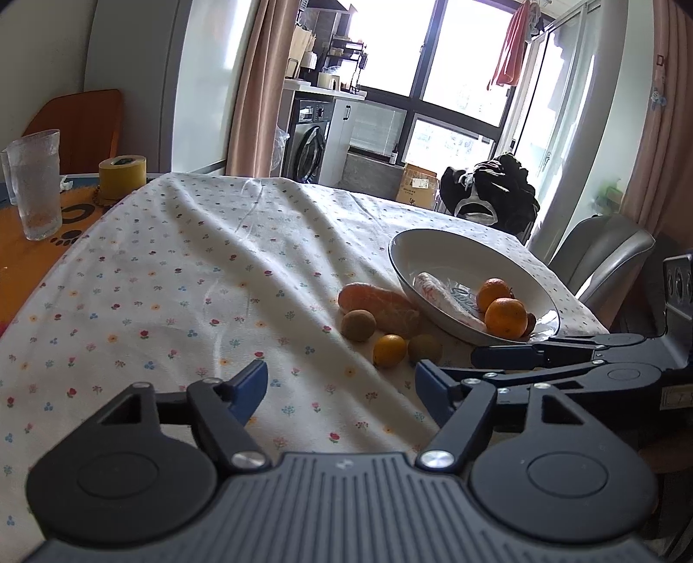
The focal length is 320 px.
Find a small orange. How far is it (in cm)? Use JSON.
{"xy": [506, 315], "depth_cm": 27.0}
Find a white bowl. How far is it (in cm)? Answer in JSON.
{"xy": [453, 257], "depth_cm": 38.8}
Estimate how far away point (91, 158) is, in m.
0.689
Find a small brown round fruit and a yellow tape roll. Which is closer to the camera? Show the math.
Small brown round fruit: pixel (357, 323), depth: about 24.9 cm
Yellow tape roll: pixel (121, 174), depth: about 36.4 cm
Depths: 24.9 < 36.4
Answer: small brown round fruit
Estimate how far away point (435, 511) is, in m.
0.044
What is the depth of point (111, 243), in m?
0.275
